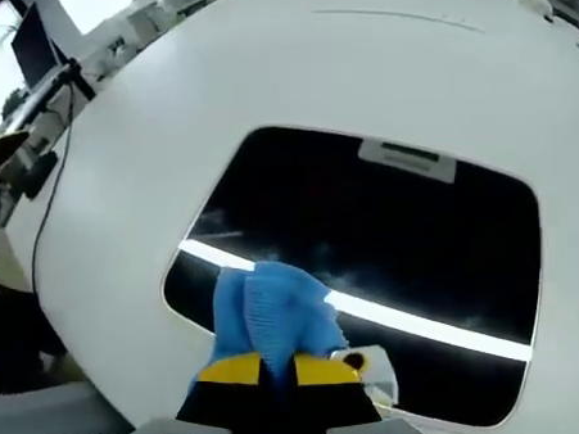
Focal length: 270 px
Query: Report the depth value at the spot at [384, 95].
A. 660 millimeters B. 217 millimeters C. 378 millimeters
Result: B
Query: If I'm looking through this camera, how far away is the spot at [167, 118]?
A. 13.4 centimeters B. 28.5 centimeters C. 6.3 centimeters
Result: B
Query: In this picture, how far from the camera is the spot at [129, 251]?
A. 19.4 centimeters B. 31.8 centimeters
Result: A
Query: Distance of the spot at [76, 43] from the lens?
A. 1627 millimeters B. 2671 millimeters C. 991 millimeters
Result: B
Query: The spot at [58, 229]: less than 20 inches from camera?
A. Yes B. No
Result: A
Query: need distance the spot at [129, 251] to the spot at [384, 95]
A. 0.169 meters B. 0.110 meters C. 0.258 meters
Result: C
